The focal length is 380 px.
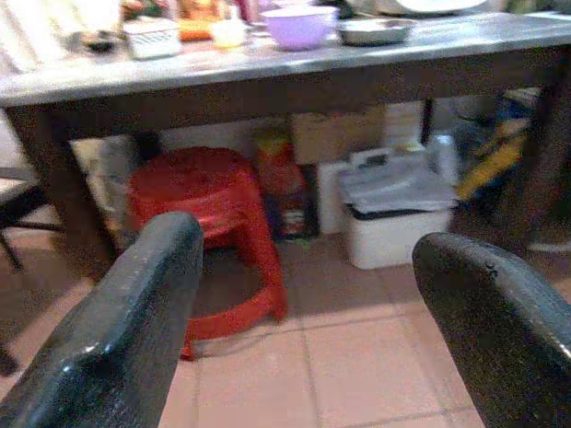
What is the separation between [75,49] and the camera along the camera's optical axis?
1.131 metres

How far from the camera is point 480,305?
0.244 ft

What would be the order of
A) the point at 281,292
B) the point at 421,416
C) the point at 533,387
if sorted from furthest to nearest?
the point at 281,292, the point at 421,416, the point at 533,387

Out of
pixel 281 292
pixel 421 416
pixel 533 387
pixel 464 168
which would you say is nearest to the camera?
pixel 533 387

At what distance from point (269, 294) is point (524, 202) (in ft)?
2.180

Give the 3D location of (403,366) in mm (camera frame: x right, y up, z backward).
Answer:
(291, -375, -914)

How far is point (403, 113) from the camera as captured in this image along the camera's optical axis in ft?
3.985

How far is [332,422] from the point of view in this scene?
32.54 inches

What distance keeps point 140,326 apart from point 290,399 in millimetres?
913

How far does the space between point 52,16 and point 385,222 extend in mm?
1125

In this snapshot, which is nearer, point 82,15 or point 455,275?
point 455,275

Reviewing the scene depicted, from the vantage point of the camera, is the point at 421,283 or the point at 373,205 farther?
the point at 373,205

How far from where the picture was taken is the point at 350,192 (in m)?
1.098

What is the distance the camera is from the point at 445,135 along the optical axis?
50.56 inches

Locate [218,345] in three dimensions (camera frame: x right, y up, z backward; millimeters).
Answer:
(-180, -357, -1017)

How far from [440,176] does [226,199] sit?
733 millimetres

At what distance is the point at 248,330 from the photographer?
104.9 centimetres

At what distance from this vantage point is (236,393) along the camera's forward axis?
2.949ft

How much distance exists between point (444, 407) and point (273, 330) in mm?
456

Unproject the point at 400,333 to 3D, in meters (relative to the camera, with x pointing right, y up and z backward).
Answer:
(0.305, -0.318, -0.989)

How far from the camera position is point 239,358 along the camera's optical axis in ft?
3.205

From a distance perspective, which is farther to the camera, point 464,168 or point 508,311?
point 464,168

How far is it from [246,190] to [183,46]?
1.191 feet
